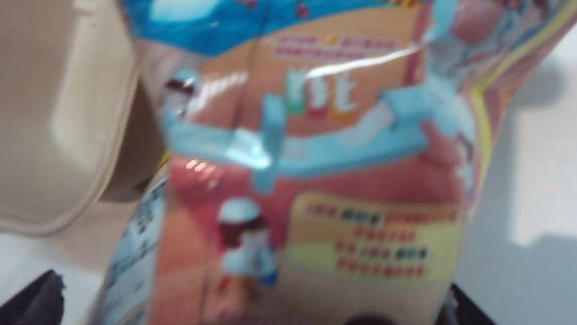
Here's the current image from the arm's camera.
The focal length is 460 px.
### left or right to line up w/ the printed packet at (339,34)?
right

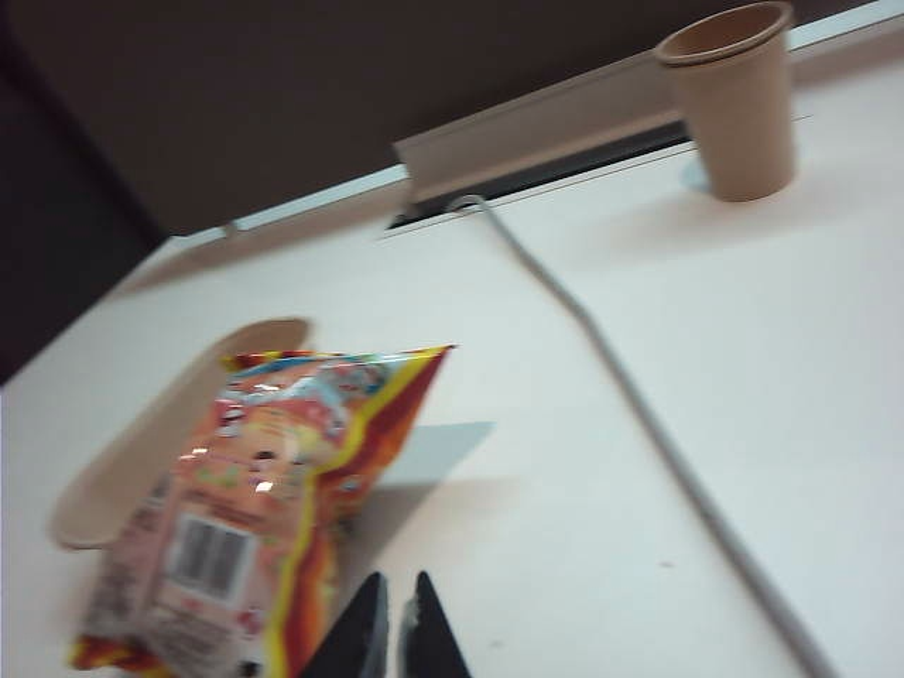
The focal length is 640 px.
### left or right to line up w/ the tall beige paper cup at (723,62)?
right

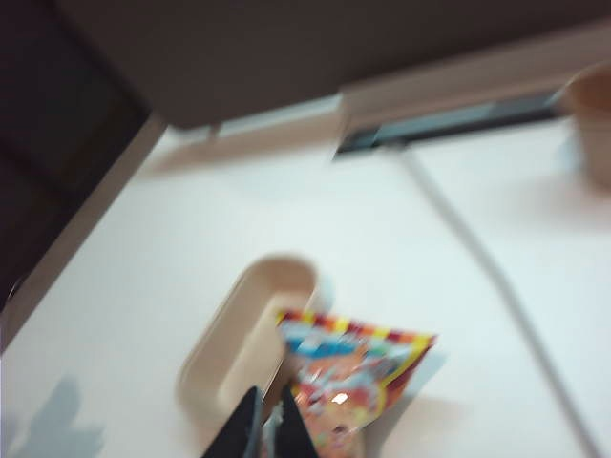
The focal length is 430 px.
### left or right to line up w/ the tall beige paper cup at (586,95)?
right

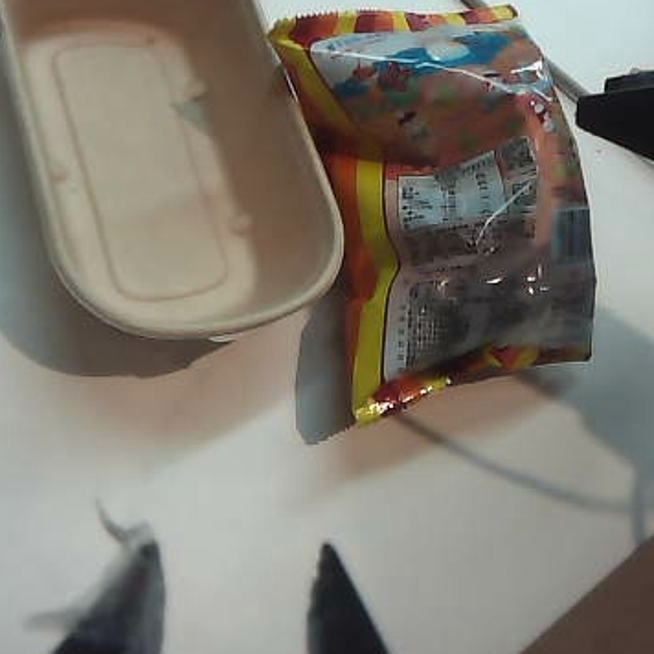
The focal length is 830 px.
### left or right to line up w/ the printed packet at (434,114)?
right

